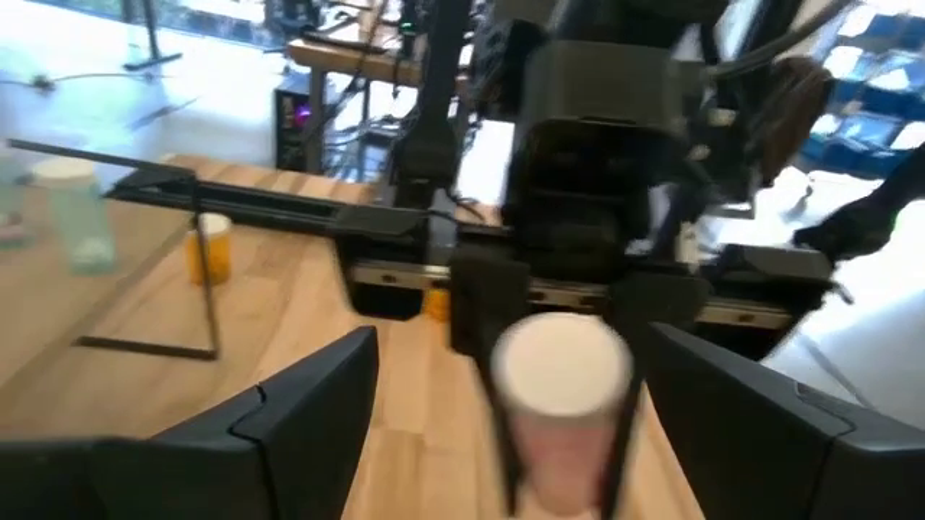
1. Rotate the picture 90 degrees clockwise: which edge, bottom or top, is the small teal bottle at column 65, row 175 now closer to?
top
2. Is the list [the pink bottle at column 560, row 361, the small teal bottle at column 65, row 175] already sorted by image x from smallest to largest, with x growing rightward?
no
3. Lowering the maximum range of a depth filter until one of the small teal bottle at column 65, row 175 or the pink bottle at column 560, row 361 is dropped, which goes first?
the small teal bottle
